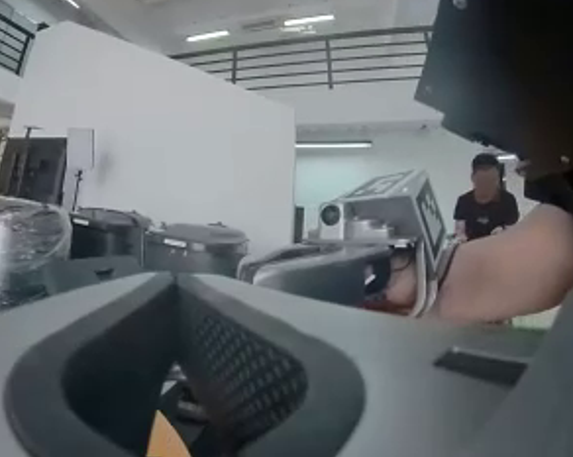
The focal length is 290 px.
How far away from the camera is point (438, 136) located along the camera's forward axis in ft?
21.086

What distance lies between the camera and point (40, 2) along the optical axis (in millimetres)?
4562

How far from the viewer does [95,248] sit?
213.3cm

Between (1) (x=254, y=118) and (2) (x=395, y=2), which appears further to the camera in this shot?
(2) (x=395, y=2)

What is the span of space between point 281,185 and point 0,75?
506.4 cm

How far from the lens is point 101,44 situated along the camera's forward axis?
3.191m

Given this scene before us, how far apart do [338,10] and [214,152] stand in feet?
25.190

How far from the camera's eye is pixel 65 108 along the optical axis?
129.52 inches

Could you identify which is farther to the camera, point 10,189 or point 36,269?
point 10,189

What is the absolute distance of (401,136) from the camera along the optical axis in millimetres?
6488

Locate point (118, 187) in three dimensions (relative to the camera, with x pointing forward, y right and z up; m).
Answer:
(3.204, -1.994, 0.411)

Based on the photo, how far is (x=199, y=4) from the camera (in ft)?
22.352

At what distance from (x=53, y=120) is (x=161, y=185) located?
232.5 cm

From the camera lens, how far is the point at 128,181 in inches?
125.45

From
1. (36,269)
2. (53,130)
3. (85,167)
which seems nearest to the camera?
(36,269)

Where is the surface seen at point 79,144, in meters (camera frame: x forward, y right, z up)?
(2.669, -2.275, 0.837)

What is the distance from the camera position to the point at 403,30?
4777mm

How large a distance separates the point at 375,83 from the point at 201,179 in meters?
3.486

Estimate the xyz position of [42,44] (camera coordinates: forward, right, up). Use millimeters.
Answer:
(3347, -4287, 3160)

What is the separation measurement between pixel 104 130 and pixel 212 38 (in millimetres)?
6901

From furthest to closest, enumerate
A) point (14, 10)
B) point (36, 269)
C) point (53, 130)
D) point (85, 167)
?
point (14, 10) > point (53, 130) > point (85, 167) > point (36, 269)

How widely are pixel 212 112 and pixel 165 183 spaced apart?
97.5cm

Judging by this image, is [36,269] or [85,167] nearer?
[36,269]
